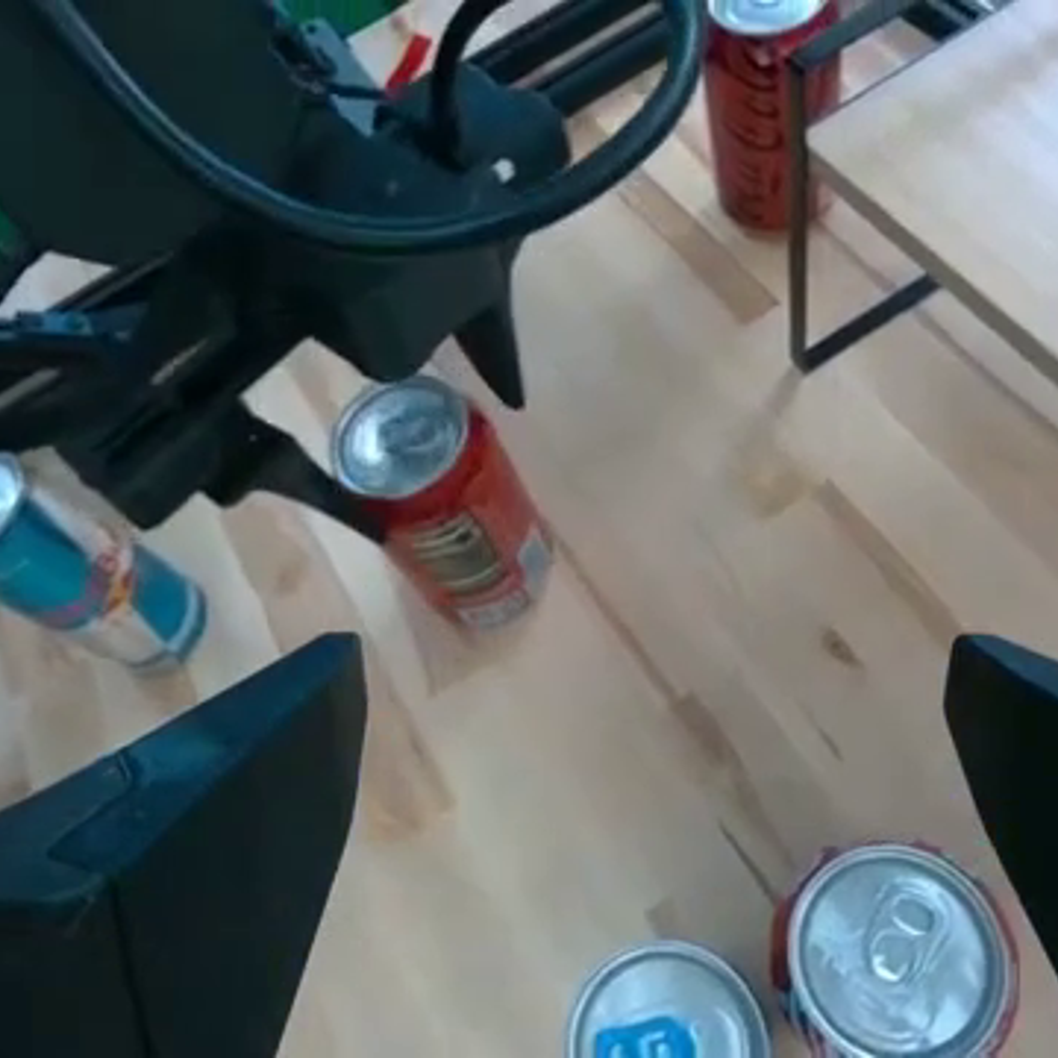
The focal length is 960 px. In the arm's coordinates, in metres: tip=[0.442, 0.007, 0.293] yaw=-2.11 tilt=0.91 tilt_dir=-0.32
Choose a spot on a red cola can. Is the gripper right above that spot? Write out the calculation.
Red cola can: pixel (762, 166)
Where the gripper would land: (806, 908)
Offset right in the image: about 0.011 m, after correcting for the viewing angle (in raw pixels, the point is left of the landing spot)
Offset up in the image: about 0.352 m
Image right, in the arm's axes = (cos(yaw), sin(yaw)) = (cos(-2.11), sin(-2.11)) = (-0.513, -0.858)
Image up, in the arm's axes = (-sin(yaw), cos(yaw)) = (0.858, -0.513)
Move = offset right * image right + offset up * image up = 0.011 * (-0.513, -0.858) + 0.352 * (0.858, -0.513) = (0.296, -0.190) m
Target = tip + move = (0.442, 0.007) + (0.296, -0.190) = (0.738, -0.183) m
Distance to move = sqrt(0.296^2 + (-0.190)^2) = 0.352 m
Lined up (within 0.02 m)? 0.352 >= 0.02, so no
